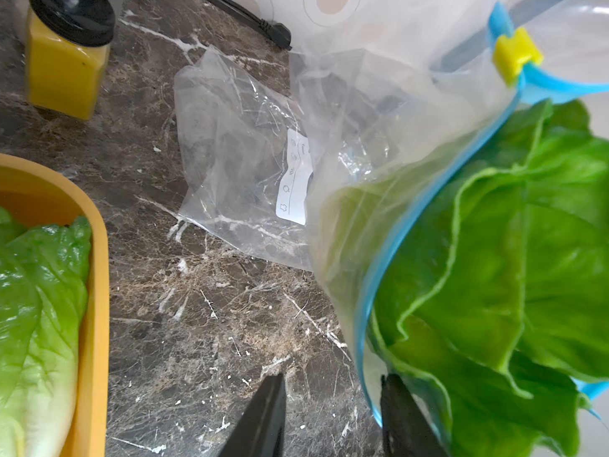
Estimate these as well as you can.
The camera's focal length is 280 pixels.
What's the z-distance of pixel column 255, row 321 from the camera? ~0.344 metres
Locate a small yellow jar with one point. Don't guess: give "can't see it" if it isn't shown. column 66, row 68
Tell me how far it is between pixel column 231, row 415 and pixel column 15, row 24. ~0.387 metres
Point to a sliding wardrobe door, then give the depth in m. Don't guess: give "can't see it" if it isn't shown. can't see it
